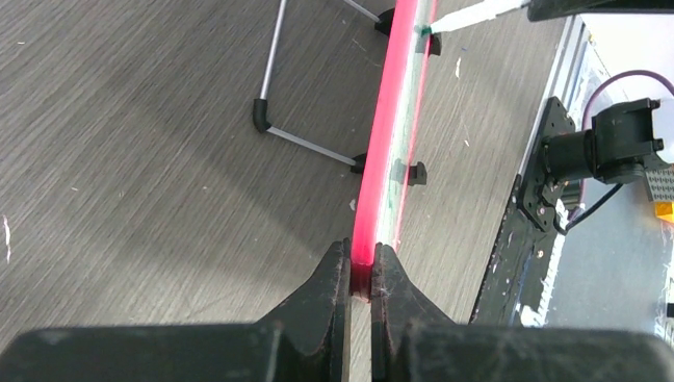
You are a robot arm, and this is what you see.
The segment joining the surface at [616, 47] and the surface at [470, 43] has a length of 16 inches.
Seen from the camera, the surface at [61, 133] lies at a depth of 11 inches.
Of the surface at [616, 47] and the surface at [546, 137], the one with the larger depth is the surface at [616, 47].
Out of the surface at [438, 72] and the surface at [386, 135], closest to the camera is the surface at [386, 135].
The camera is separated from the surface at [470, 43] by 21 inches.
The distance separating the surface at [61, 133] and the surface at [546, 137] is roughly 22 inches.
